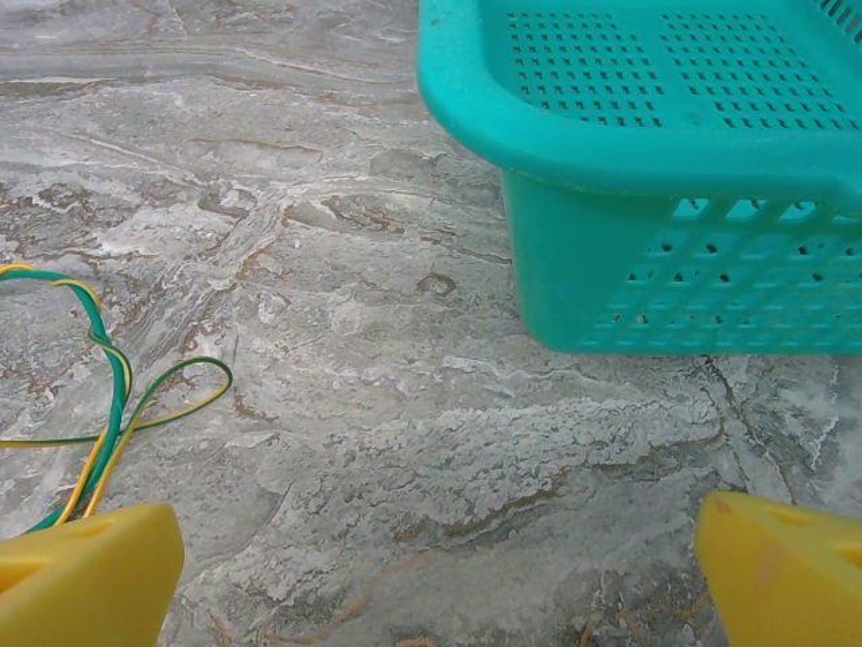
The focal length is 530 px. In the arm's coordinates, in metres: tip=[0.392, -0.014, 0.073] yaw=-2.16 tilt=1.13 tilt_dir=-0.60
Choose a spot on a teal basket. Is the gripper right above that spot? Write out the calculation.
Teal basket: at (675, 142)
Where the gripper would land: (438, 596)
Offset right in the picture: about 0.037 m
Offset up in the picture: about 0.039 m
Picture right, in the arm's axes = (cos(yaw), sin(yaw)) = (cos(-2.16), sin(-2.16)) = (-0.556, -0.831)
Picture up, in the arm's axes = (-sin(yaw), cos(yaw)) = (0.831, -0.556)
Move = offset right * picture right + offset up * picture up = 0.037 * (-0.556, -0.831) + 0.039 * (0.831, -0.556) = (0.012, -0.052) m
Target = tip + move = (0.392, -0.014) + (0.012, -0.052) = (0.404, -0.066) m
Distance to move = sqrt(0.012^2 + (-0.052)^2) = 0.053 m
Lined up (within 0.02 m)? 0.053 >= 0.02, so no
